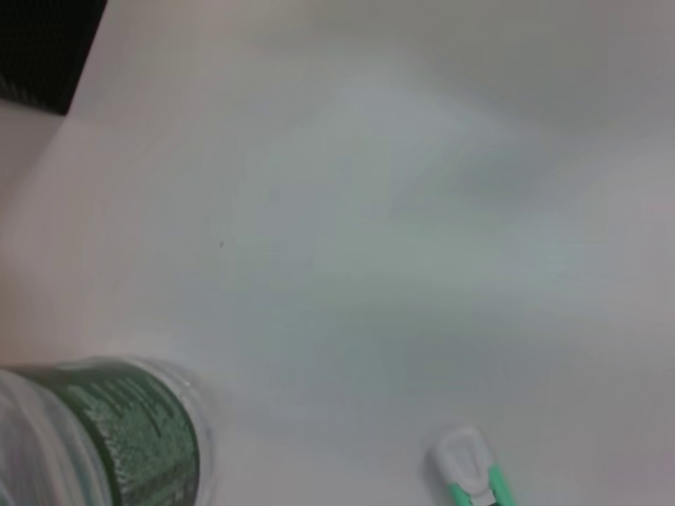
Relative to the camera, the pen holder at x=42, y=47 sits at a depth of 7.8 inches.
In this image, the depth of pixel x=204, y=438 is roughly 7.1 inches.
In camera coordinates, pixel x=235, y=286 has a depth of 8.1 inches.
